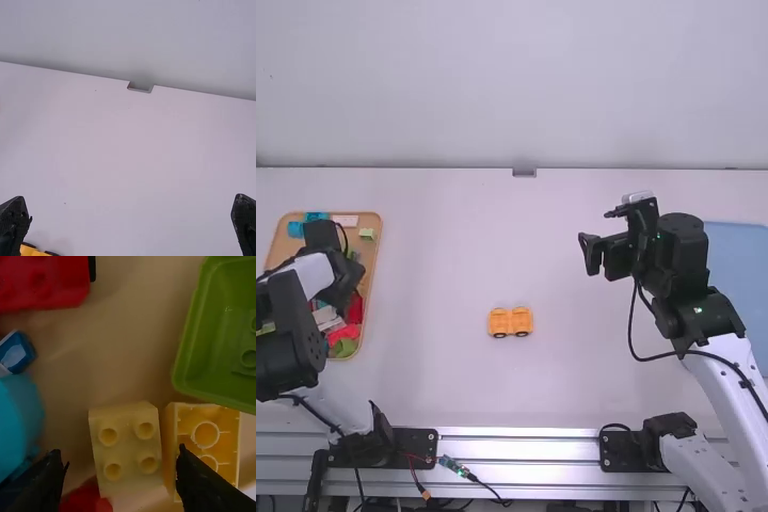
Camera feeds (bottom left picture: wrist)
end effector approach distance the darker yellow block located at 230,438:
1.1 centimetres
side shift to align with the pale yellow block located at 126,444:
Right: 0.4 centimetres
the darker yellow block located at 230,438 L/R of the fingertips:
Right
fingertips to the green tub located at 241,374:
7.5 centimetres
